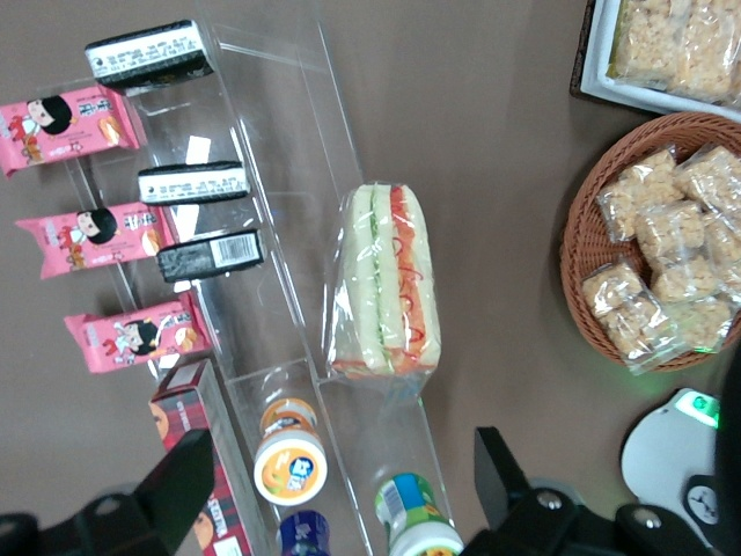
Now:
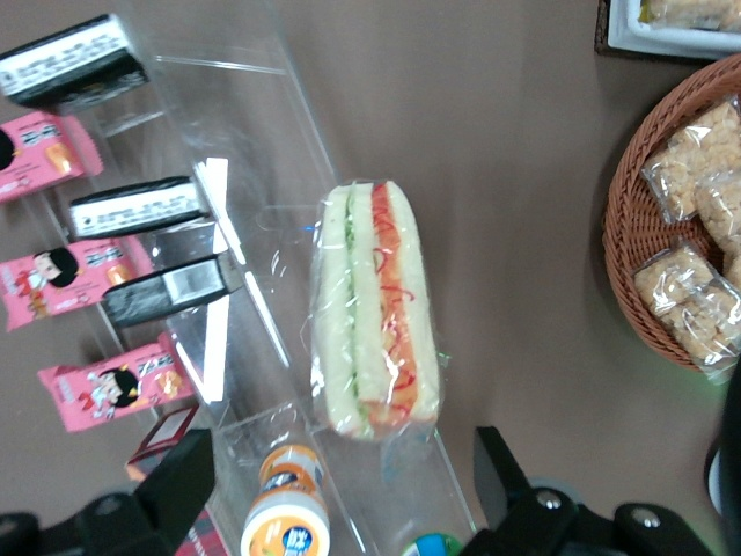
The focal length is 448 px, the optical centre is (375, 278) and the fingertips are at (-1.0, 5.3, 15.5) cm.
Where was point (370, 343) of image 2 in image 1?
[392, 308]
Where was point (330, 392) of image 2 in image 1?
[362, 339]
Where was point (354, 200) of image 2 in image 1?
[377, 198]
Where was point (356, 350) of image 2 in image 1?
[381, 311]
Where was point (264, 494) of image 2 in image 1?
[274, 430]
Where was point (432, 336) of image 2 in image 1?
[436, 307]
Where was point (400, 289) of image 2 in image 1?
[413, 270]
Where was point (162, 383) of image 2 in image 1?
[178, 338]
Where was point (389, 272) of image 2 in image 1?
[405, 257]
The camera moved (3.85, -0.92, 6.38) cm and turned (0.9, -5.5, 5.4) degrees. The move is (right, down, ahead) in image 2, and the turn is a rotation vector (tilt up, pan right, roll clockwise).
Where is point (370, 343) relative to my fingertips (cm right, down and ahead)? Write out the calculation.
Match in image 1: (392, 308)
Lens distortion: small
With the camera's turn undone = (392, 308) rotated by (-0.9, 5.5, -5.4) degrees = (438, 312)
Parallax in x = 438 - 370 = 68 px
Pixels from centre = 438 - 375 = 63 px
Depth = (focal length * move right - pixels from centre * move ahead) / parallax = (448 * 3.85 - 63 * 6.38) / 68 = (1724.8 - 401.94) / 68 = 1322.86 / 68 = 19.5 cm
Right of the camera = (x - centre x) * depth / focal length = (370 - 375) * 19.5 / 448 = -0.2 cm
Down from the camera = (y - centre y) * depth / focal length = (343 - 278) * 19.5 / 448 = 2.8 cm
Offset = (right, down, depth) - fingertips = (-0.2, 2.8, 19.5) - (-1.0, 5.3, 15.5) = (0.8, -2.5, 4.0) cm
If I closed now, would that point be between the fingertips? no
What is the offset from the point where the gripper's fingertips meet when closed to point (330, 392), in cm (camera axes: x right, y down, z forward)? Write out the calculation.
Match in image 1: (362, 339)
Lens distortion: small
With the camera's turn undone = (362, 339) rotated by (-0.9, 5.5, -5.4) degrees = (411, 345)
Parallax in x = 411 - 330 = 81 px
Pixels from centre = 411 - 375 = 36 px
Depth = (focal length * move right - pixels from centre * move ahead) / parallax = (448 * 3.85 - 36 * 6.38) / 81 = (1724.8 - 229.68) / 81 = 1495.12 / 81 = 18.5 cm
Right of the camera = (x - centre x) * depth / focal length = (330 - 375) * 18.5 / 448 = -1.9 cm
Down from the camera = (y - centre y) * depth / focal length = (392 - 278) * 18.5 / 448 = 4.7 cm
Offset = (right, down, depth) - fingertips = (-1.9, 4.7, 18.5) - (-1.0, 5.3, 15.5) = (-0.9, -0.6, 3.0) cm
If I closed now, would that point be between the fingertips? no
